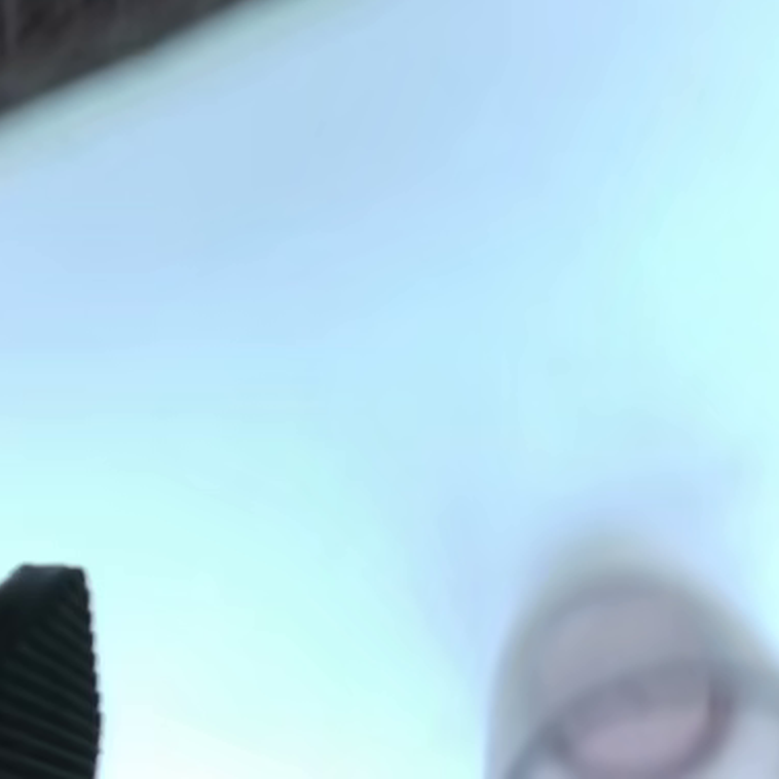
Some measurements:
lateral move to align with the blurred cup @ (625, 718): 0.042 metres to the right
fingertips to the blurred cup @ (625, 718) along approach axis: 0.121 metres
Hand cam up/down from the gripper axis for the blurred cup @ (625, 718): down
